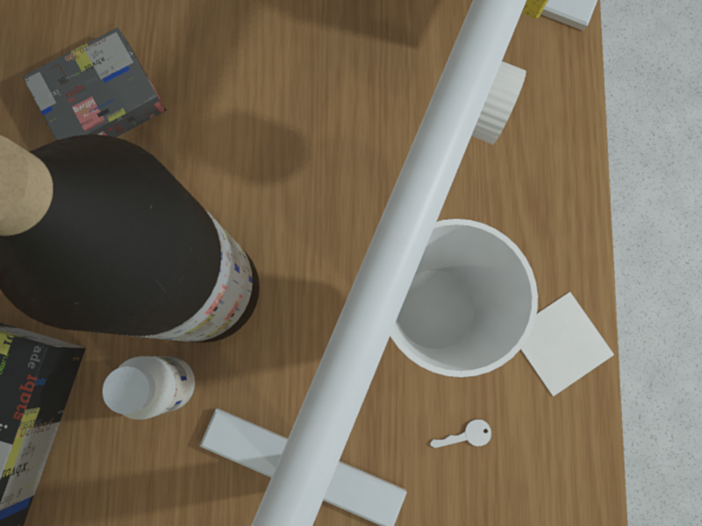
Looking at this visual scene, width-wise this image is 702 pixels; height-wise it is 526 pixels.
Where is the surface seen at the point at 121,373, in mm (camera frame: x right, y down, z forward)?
(-148, 71, 395)

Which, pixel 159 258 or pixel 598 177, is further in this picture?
pixel 598 177

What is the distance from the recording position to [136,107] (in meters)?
0.49

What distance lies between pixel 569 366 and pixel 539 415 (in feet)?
0.15

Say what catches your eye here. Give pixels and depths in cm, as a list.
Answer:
- bottle (148,387): 39.4 cm
- key (469,435): 47.8 cm
- tile (564,344): 49.1 cm

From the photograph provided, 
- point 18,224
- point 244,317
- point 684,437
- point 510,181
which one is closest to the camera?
point 18,224

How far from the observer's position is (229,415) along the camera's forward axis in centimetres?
47.3

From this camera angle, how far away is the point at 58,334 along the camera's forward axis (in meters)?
0.49

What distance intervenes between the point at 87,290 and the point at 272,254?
26.5 centimetres

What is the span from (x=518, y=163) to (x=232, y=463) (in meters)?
0.34

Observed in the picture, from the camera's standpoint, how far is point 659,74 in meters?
1.19

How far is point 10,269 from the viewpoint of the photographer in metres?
0.23

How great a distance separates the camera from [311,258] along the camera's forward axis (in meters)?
0.50

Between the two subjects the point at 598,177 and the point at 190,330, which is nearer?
the point at 190,330

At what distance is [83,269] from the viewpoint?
23.2 cm

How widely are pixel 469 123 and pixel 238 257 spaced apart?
0.18 metres

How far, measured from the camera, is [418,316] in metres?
0.41

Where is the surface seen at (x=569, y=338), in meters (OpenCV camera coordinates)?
(0.177, 0.061, 0.492)
